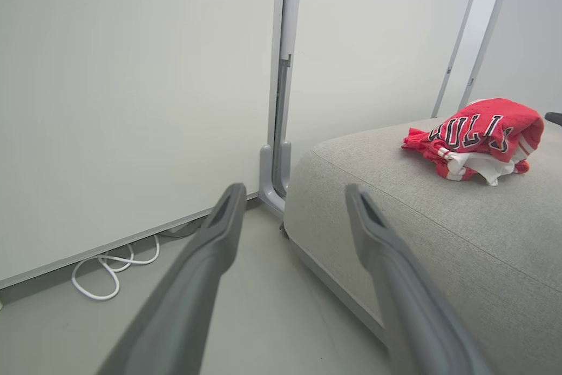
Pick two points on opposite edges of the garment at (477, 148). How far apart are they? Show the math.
Actual span ~ 13.5 cm
Endpoints: (462, 109), (493, 185)
Span in the image = sqrt((493 - 462)**2 + (185 - 109)**2) = 82 px
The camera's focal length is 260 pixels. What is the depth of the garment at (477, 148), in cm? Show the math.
Depth = focal length * actual span / span in the image = 260 * 13.5 / 82 = 42.8 cm
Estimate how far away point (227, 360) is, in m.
0.493
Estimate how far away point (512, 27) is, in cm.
117.5
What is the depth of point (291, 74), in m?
0.777
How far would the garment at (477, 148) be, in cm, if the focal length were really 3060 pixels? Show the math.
Depth = focal length * actual span / span in the image = 3060 * 13.5 / 82 = 503.8 cm
